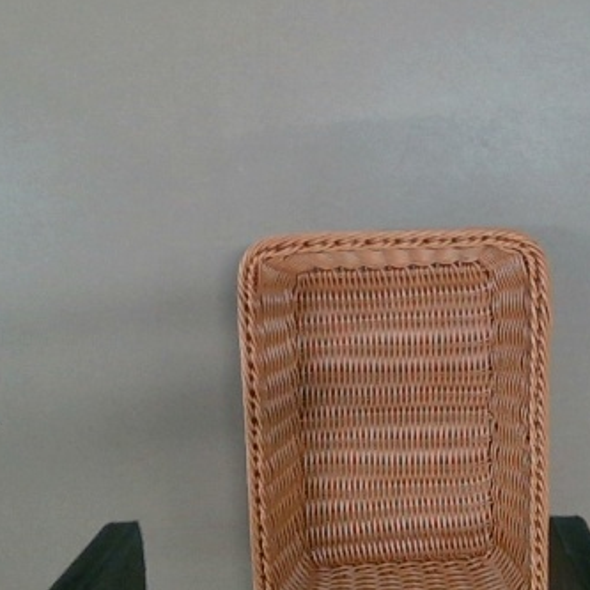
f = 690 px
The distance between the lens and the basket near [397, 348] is 60.3 centimeters.
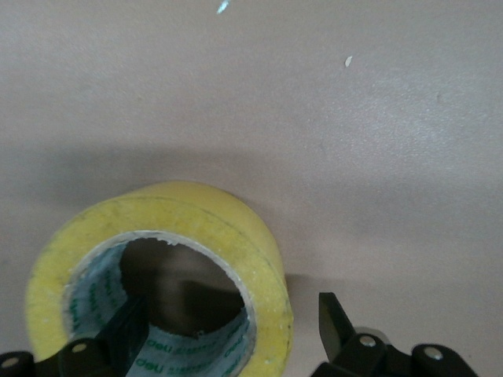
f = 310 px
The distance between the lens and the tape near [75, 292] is 12.8 centimeters.
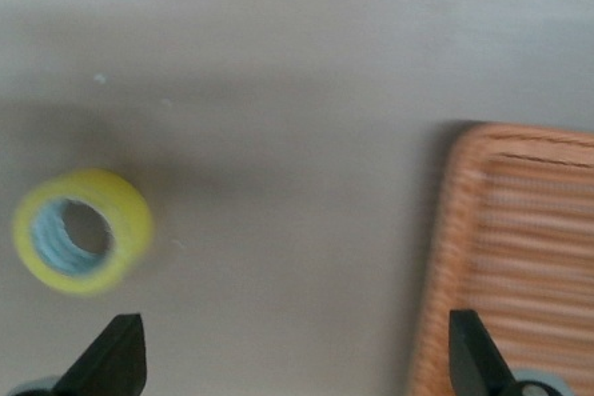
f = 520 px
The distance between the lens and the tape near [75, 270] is 46.9 centimeters.
